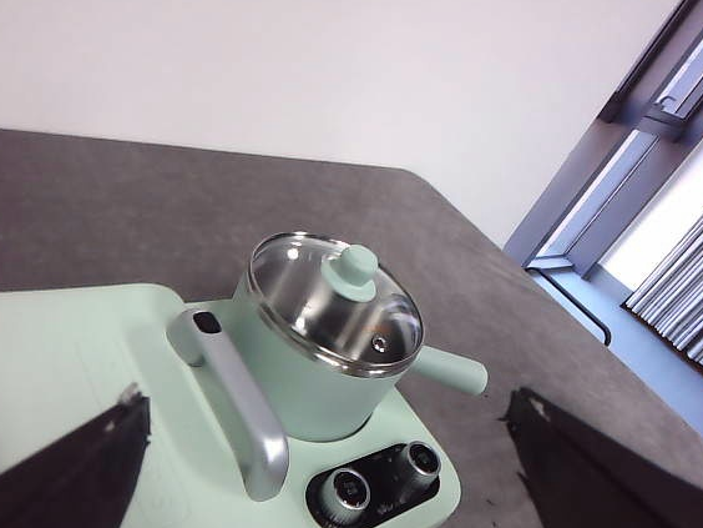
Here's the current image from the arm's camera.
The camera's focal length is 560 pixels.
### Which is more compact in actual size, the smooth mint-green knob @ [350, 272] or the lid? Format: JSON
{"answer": "smooth mint-green knob"}

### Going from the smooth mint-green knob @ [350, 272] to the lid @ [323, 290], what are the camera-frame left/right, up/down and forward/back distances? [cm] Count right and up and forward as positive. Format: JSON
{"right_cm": -2.1, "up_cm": -1.4, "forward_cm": -0.1}

